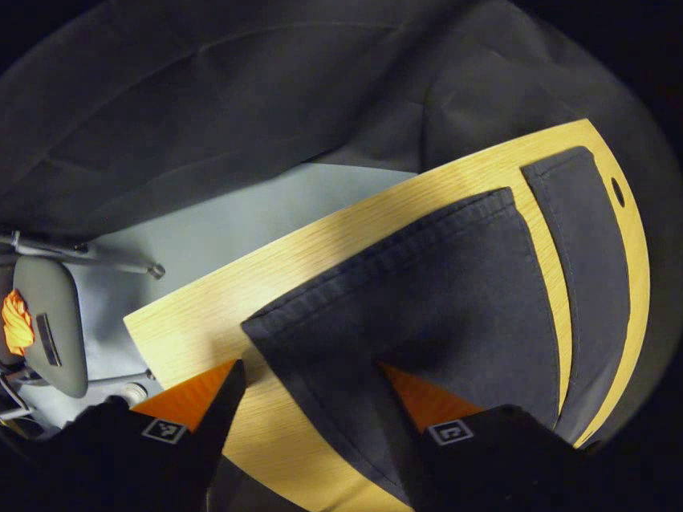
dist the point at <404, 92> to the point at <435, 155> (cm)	34.7
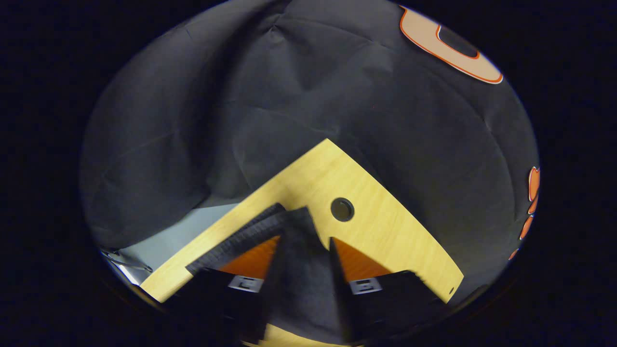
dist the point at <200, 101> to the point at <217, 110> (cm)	8.1
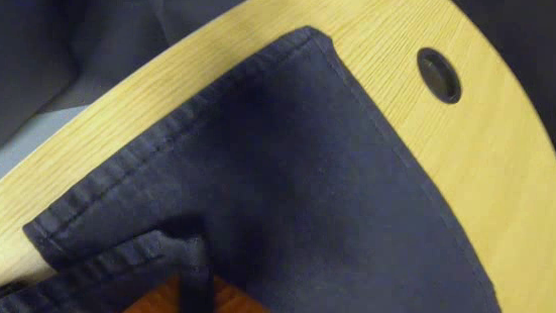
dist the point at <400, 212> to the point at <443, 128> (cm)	8.8
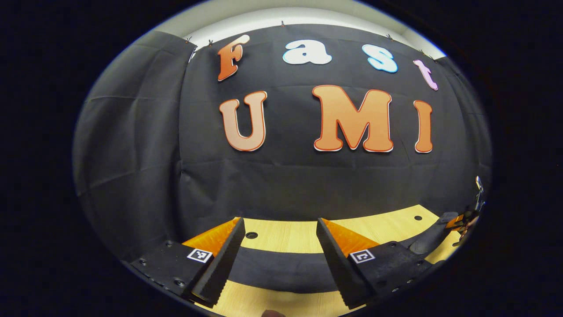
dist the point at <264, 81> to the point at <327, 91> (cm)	25.8
